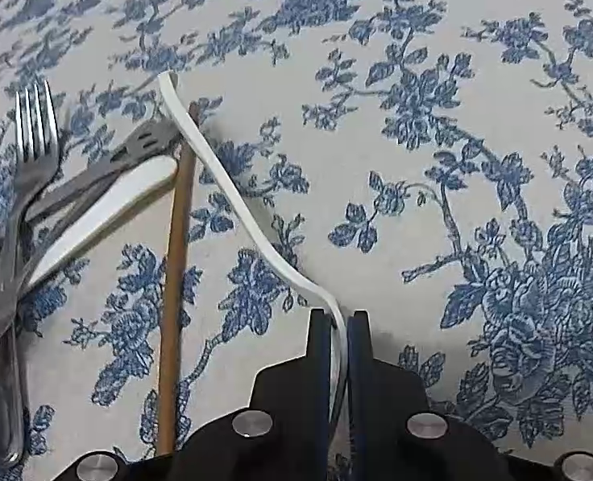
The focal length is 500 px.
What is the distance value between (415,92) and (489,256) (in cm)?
8.8

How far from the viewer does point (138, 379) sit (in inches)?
6.09

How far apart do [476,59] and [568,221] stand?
99mm

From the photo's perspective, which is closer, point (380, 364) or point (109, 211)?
point (380, 364)

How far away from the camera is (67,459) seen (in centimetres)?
14.1

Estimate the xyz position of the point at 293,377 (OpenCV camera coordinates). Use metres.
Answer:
(-0.001, 0.028, 0.098)

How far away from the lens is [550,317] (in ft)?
0.480

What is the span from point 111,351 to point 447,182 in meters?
0.137

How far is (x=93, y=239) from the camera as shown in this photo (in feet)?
0.618

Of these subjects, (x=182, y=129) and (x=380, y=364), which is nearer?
(x=380, y=364)

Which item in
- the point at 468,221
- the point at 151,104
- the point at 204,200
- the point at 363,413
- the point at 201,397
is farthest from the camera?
the point at 151,104

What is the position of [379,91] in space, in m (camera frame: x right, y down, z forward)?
(0.037, -0.066, 0.212)

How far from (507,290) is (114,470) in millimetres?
131

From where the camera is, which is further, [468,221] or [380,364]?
[468,221]

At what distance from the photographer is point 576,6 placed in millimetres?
238

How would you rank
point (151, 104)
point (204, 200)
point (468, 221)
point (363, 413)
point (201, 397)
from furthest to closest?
point (151, 104) → point (204, 200) → point (468, 221) → point (201, 397) → point (363, 413)

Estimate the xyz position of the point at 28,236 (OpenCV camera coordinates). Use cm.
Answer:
(-11.7, 0.0, 19.4)

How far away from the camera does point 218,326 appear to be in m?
0.161

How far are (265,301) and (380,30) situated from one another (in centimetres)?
15.7

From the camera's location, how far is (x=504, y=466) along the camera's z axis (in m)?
0.067

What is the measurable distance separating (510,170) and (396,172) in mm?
46

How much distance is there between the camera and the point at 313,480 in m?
0.072

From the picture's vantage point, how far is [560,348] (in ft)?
0.459
